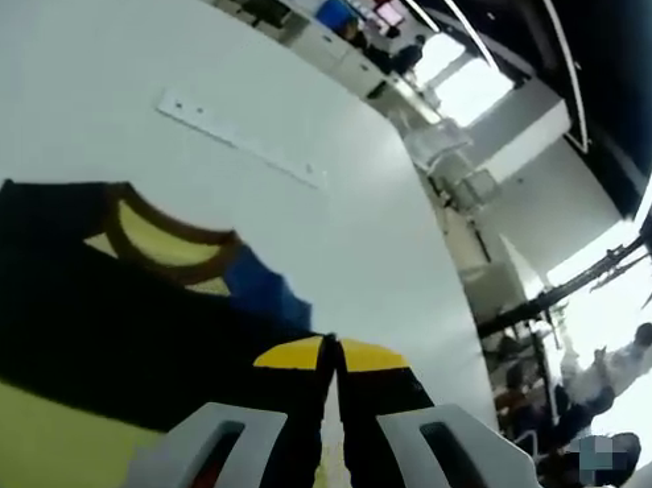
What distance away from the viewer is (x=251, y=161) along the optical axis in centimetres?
36.4

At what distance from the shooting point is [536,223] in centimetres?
365.3

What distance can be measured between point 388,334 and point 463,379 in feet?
0.773

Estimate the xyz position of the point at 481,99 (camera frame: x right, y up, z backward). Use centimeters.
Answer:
(316.0, 285.8, -448.6)

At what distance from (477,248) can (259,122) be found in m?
4.628

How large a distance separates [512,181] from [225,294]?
530.4cm

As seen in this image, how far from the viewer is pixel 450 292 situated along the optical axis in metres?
0.593

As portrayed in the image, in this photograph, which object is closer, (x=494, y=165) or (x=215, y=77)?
(x=215, y=77)

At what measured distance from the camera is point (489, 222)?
14.381 feet

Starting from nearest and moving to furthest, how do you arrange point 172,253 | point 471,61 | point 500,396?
1. point 172,253
2. point 500,396
3. point 471,61

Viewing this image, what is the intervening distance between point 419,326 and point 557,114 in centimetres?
444.6

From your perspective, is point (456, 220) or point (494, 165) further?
point (456, 220)

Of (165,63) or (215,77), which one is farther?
(215,77)

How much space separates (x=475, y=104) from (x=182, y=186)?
5.984m

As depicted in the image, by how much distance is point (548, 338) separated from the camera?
1.762 feet

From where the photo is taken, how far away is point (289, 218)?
361 millimetres

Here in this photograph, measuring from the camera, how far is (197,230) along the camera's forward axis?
253 mm

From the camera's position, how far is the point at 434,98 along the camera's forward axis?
3.834 meters

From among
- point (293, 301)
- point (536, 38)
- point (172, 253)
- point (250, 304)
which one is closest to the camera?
point (172, 253)

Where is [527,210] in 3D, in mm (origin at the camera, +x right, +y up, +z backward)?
(3398, 493, -3823)

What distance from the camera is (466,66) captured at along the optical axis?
4867mm

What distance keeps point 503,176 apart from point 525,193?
2.163ft

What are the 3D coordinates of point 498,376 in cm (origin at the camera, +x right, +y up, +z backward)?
(130.2, -104.8, -167.5)
